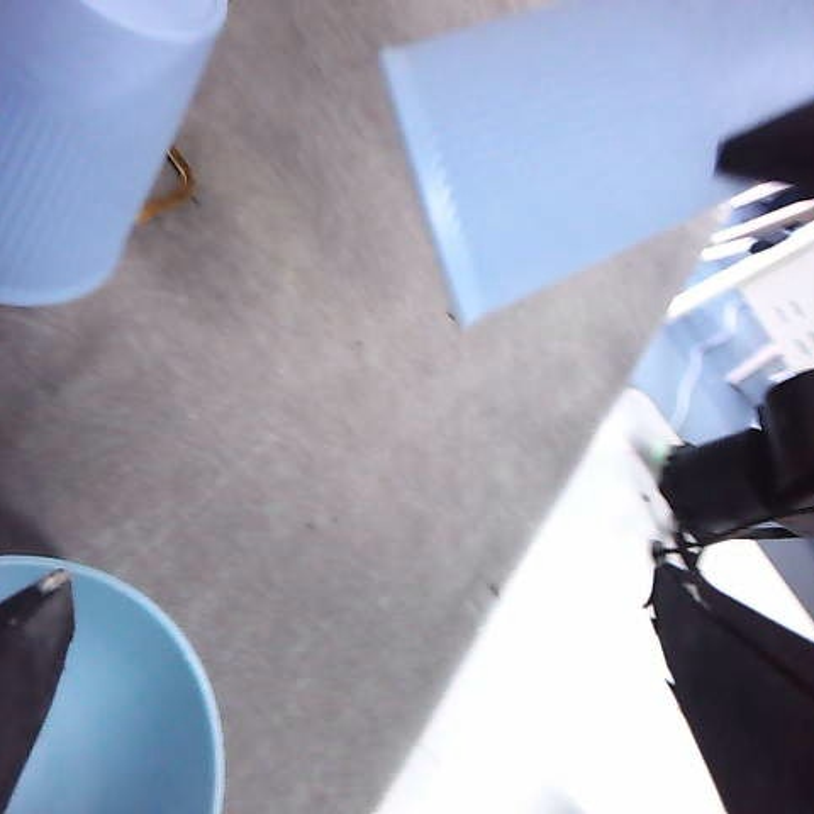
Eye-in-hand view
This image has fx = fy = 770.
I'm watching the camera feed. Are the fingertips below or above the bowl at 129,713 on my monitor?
Above.

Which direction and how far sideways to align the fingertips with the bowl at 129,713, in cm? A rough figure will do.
Left: 8 cm.

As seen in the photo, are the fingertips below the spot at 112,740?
No.

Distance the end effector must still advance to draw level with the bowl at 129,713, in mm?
109 mm.

